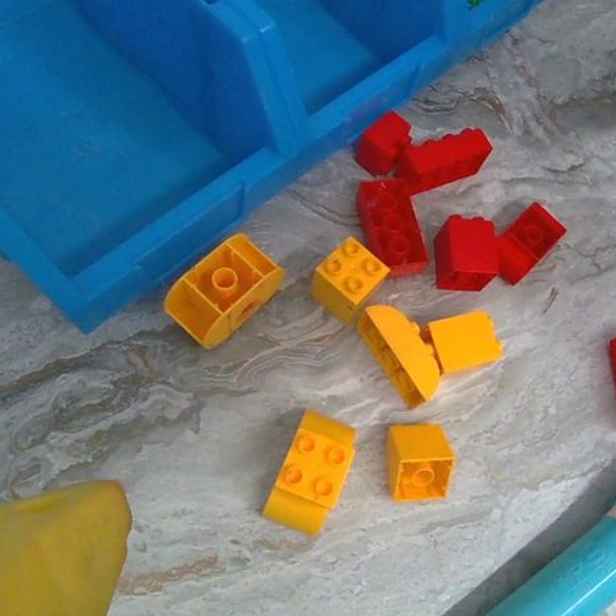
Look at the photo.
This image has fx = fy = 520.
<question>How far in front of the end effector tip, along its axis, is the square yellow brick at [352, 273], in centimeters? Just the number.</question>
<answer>21.0</answer>
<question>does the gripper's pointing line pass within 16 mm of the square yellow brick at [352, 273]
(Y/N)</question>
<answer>N.</answer>
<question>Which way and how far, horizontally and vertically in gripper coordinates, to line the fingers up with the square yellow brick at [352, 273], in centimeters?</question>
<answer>1.7 to the left and 3.5 down</answer>
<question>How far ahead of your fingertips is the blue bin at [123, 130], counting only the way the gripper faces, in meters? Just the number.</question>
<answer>0.286</answer>
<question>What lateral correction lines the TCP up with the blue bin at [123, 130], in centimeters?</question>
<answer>17.1 to the left</answer>
